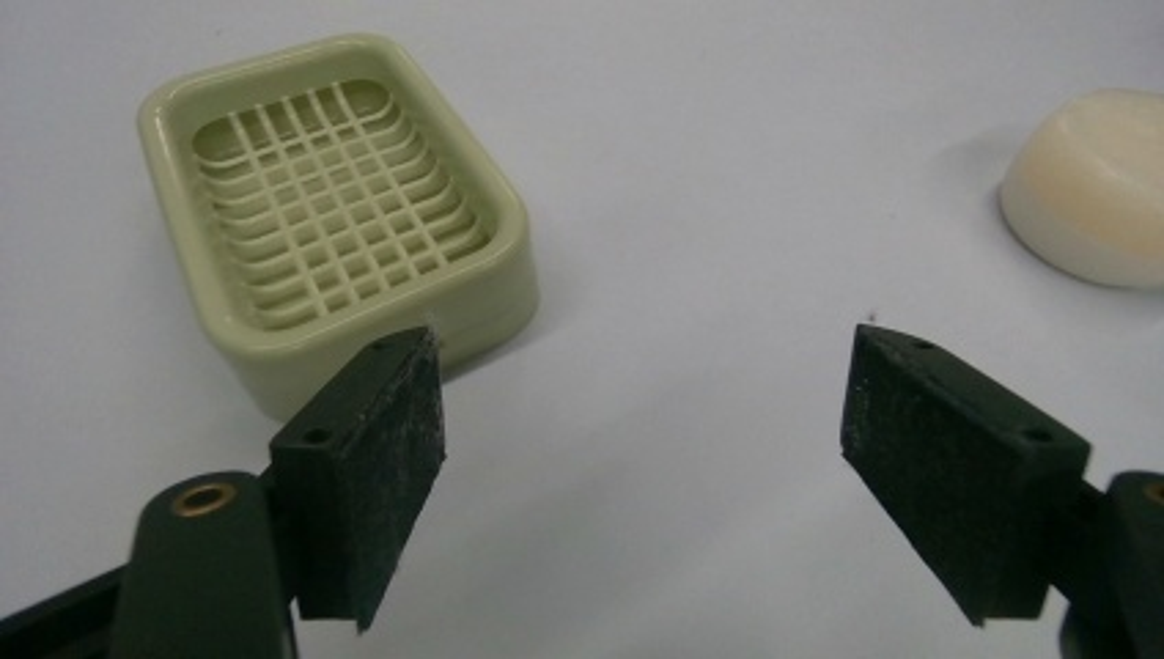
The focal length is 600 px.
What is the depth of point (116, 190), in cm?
20.4
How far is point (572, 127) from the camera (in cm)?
23.2
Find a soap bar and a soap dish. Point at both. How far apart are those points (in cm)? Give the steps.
Soap bar: pixel (1080, 196), depth ≈ 18.0 cm
Soap dish: pixel (344, 212), depth ≈ 17.8 cm
Difference across the image ≈ 22.3 cm
Depth difference = 18.0 - 17.8 = 0.2 cm
Distance = sqrt(difference across the image^2 + depth difference^2) = sqrt(22.3^2 + 0.2^2) = 22.3 cm
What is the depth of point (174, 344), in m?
0.17
